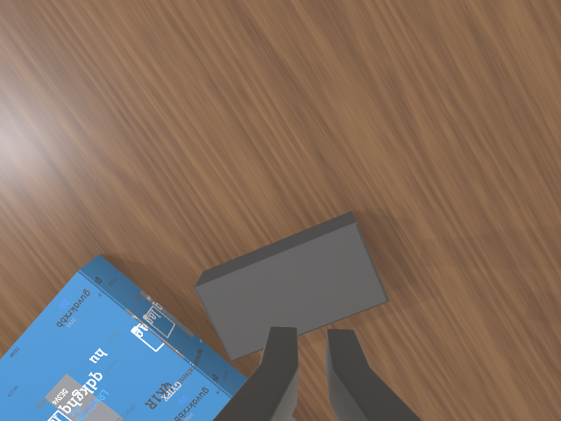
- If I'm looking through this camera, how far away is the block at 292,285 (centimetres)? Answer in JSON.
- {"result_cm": 23.2}
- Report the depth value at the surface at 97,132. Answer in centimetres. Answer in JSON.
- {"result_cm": 24.4}
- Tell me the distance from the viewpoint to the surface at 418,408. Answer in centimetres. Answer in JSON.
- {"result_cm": 27.5}
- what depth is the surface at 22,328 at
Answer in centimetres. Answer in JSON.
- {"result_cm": 27.1}
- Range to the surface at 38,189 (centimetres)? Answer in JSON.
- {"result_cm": 25.2}
